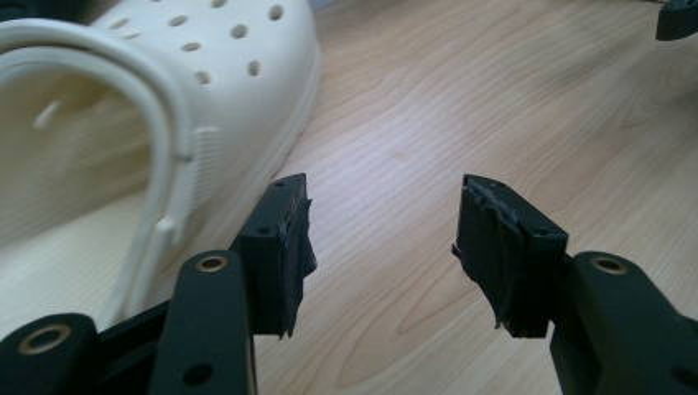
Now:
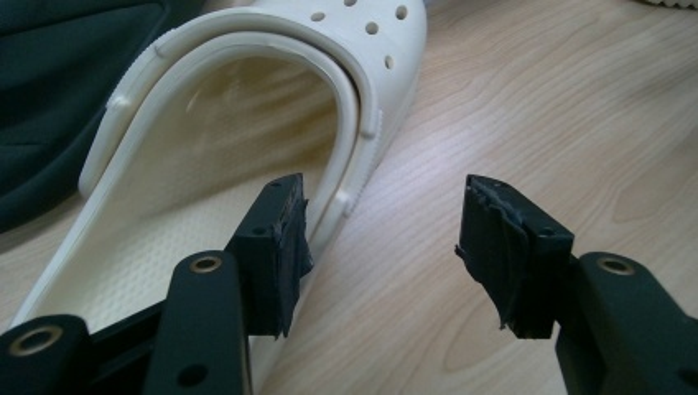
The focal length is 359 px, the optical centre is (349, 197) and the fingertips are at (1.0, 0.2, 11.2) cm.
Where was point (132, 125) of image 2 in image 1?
out of view
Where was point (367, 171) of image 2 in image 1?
[195, 194]
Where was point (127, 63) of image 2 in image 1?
out of view
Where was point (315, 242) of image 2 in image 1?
[141, 277]
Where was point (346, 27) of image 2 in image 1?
[206, 31]
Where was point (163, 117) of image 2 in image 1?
out of view
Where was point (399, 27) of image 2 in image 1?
[272, 29]
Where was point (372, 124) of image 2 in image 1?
[185, 146]
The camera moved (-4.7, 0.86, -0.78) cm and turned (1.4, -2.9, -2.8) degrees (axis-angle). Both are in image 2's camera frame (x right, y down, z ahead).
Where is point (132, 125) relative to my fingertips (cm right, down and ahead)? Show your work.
In image 1: out of view, so can't triangulate
Depth by eye ≈ 12.3 cm
Right of the camera = (x - centre x) · depth / focal length = (132 - 349) · 12.3 / 359 = -7.4 cm
Down from the camera = (y - centre y) · depth / focal length = (125 - 197) · 12.3 / 359 = -2.5 cm
Offset = (right, down, depth) - fingertips = (-7.4, -2.5, 12.3) - (1.0, 0.2, 11.2) = (-8.4, -2.7, 1.1) cm
Between the fingers? no
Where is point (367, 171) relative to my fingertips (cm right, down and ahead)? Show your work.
In image 1: (195, 194)
Lens distortion: small
Corrected for the turn = (195, 194) rotated by (-1.4, 2.9, 2.8) degrees = (216, 196)
Disparity in x = 216 - 367 = -151 px
Pixels from centre = 216 - 349 = -133 px
Depth = (focal length · move right - pixels from centre · move ahead) / disparity = (359 · (-4.7) - (-133) · (-0.78)) / (-151) = (-1687.3 - 103.74) / (-151) = -1791.04 / (-151) = 11.9 cm
Right of the camera = (x - centre x) · depth / focal length = (367 - 349) · 11.9 / 359 = 0.6 cm
Down from the camera = (y - centre y) · depth / focal length = (171 - 197) · 11.9 / 359 = -0.9 cm
Offset = (right, down, depth) - fingertips = (0.6, -0.9, 11.9) - (1.0, 0.2, 11.2) = (-0.4, -1.1, 0.7) cm
Between the fingers? maybe
